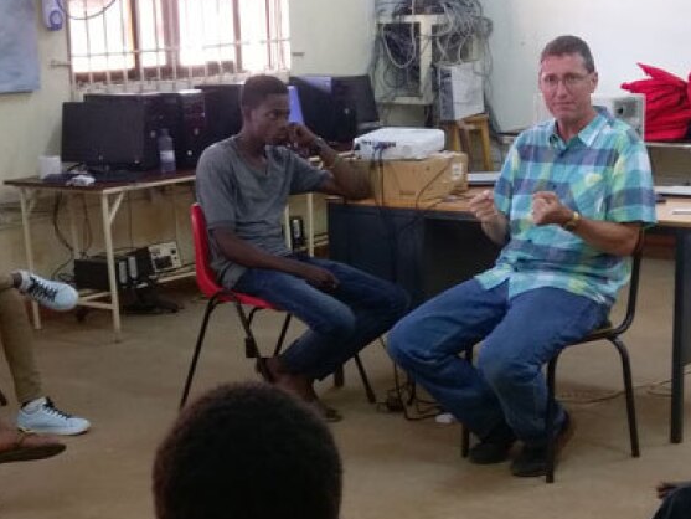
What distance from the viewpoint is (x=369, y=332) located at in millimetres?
4551

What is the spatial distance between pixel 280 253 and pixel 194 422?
11.4 feet

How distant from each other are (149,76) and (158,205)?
0.68 meters

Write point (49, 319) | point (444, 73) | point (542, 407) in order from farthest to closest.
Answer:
1. point (444, 73)
2. point (49, 319)
3. point (542, 407)

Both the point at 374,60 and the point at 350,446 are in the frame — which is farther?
the point at 374,60

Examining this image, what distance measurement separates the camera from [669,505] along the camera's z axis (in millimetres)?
1387

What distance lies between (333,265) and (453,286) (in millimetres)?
476

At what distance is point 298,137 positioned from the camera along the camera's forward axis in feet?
15.7

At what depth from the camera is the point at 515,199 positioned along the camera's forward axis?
417 cm

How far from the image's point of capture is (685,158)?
7308 millimetres

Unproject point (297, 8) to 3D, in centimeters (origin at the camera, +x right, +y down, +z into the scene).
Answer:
(-27, -140, 747)

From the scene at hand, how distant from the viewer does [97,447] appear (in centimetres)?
434

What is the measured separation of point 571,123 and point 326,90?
282 centimetres

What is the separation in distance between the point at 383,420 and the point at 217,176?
40.2 inches

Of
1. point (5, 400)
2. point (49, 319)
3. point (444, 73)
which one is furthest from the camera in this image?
point (444, 73)

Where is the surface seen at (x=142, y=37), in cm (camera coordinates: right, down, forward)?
(-104, -113, 680)

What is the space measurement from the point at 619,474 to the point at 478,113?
14.1 feet

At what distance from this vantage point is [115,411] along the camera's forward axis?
474cm

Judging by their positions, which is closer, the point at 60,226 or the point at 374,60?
the point at 60,226

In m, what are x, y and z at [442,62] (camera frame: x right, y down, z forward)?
(0.57, -1.15, 7.80)

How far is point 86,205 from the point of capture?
21.3ft

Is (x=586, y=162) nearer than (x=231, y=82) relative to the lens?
Yes

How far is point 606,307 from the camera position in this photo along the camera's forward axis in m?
4.00
